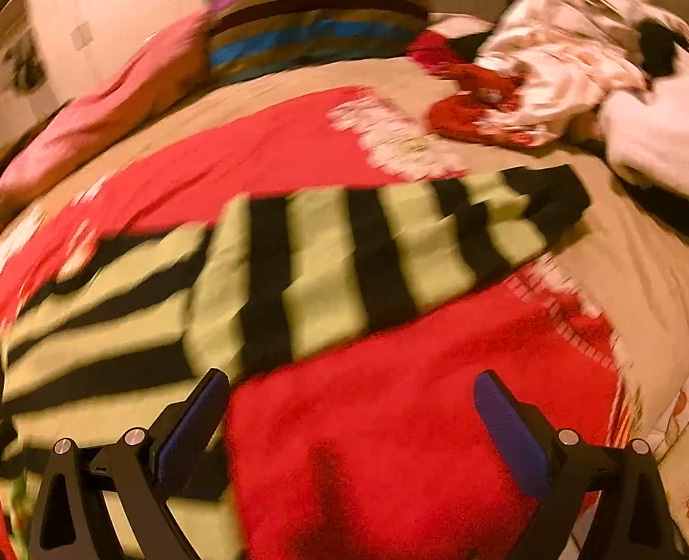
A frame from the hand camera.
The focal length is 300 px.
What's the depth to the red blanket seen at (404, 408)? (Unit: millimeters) 161 millimeters
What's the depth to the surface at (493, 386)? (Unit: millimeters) 95 millimeters
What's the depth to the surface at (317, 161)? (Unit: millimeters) 324 millimeters
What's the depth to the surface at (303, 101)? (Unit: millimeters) 429 millimeters
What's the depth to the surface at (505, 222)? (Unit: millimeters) 236 millimeters
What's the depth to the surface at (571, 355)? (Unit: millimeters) 164 millimeters
